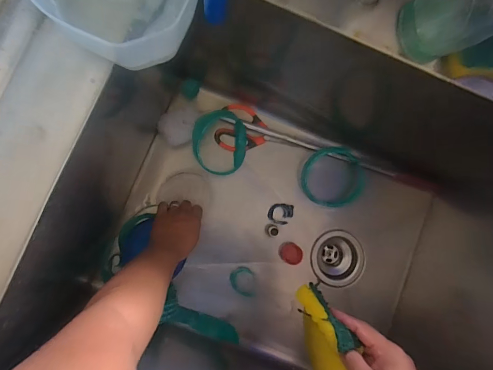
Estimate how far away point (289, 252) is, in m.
0.656
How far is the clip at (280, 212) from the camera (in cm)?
68.5
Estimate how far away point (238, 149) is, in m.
0.647
